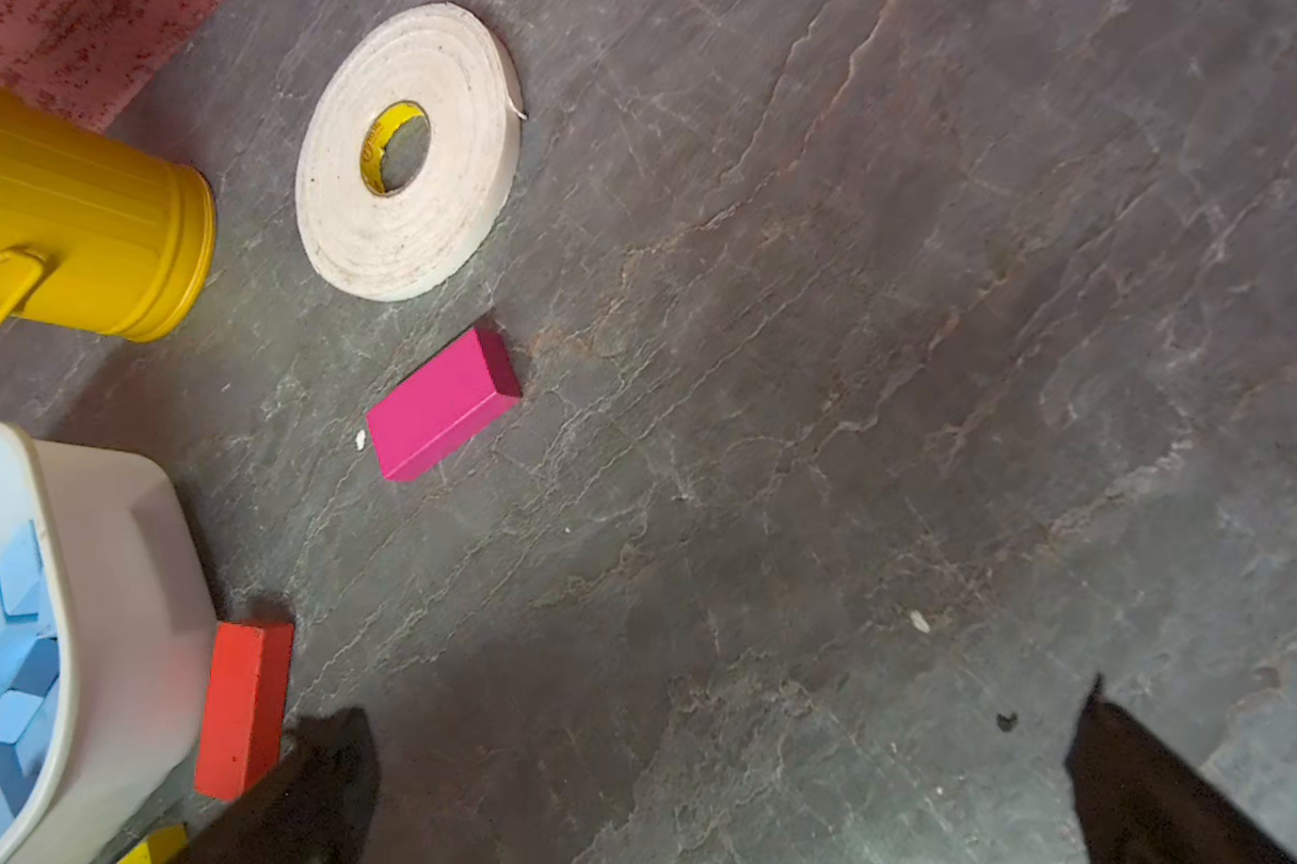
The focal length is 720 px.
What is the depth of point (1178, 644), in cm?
17.6
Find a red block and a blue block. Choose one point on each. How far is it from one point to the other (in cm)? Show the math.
Red block: at (254, 648), depth ≈ 28.6 cm
Blue block: at (19, 568), depth ≈ 33.4 cm
Gap across the image ≈ 14.1 cm
Depth gap = 33.4 − 28.6 = 4.8 cm
Straight-line distance = √(gap across the image² + depth gap²) = √(14.1² + 4.8²) = 14.9 cm
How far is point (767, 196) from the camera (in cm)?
24.4
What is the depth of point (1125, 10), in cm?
20.7
